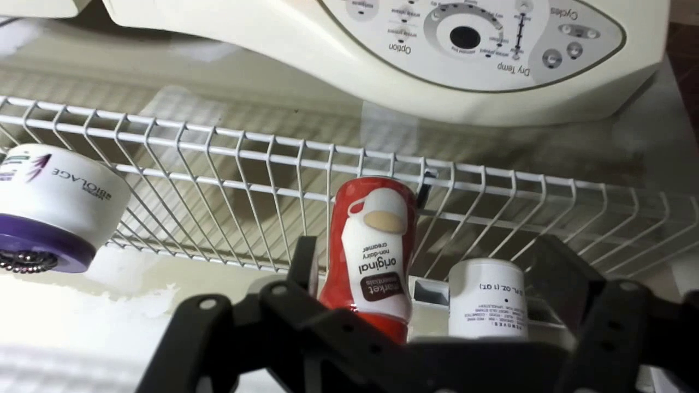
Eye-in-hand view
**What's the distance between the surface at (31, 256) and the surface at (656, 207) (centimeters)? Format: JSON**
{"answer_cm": 51.8}

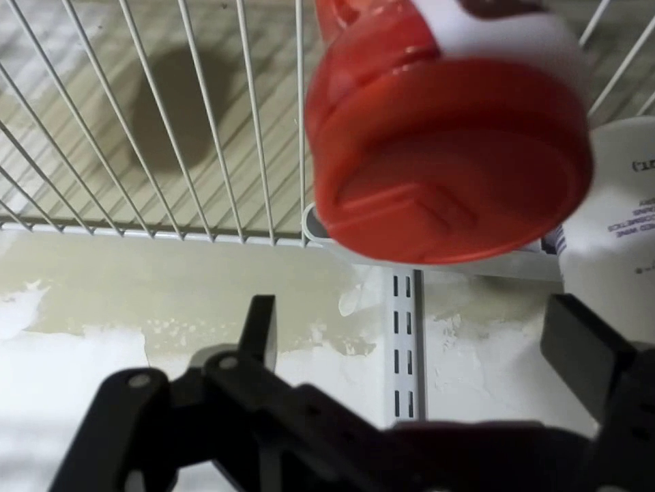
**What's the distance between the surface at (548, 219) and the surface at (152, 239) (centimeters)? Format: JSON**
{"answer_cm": 36.0}

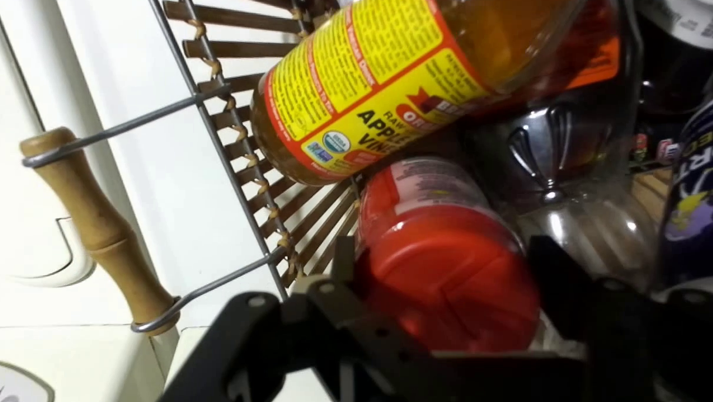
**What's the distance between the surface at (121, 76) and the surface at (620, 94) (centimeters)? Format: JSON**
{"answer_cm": 31.0}

